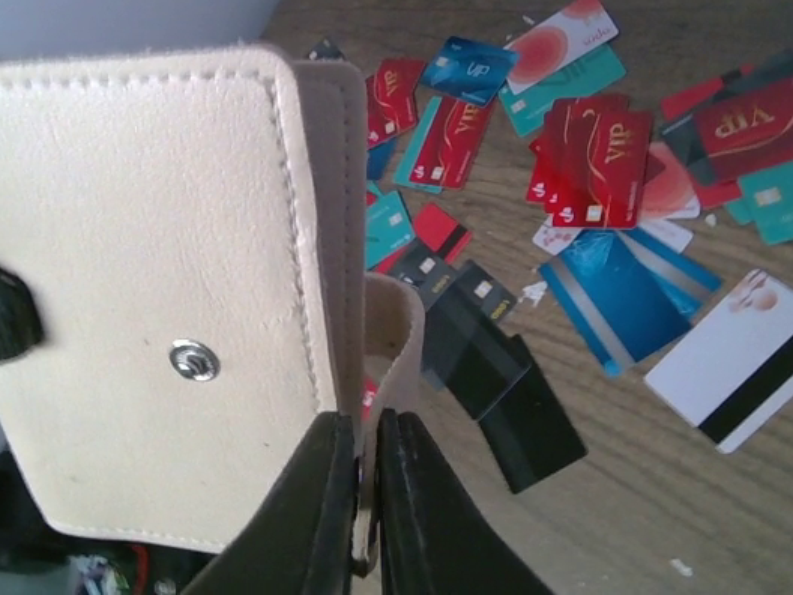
If arms enter from the left and right edges of the photo and the nearer arm always does the grasp, should the left arm take the red circle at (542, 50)?
Answer: No.
To help someone find the white card at (766, 340), should I tell them to look right of the red circle in the image?
Answer: Yes.
Would the red circle need a longer hook than the white card at (766, 340) to pull it in to the camera?
Answer: Yes.
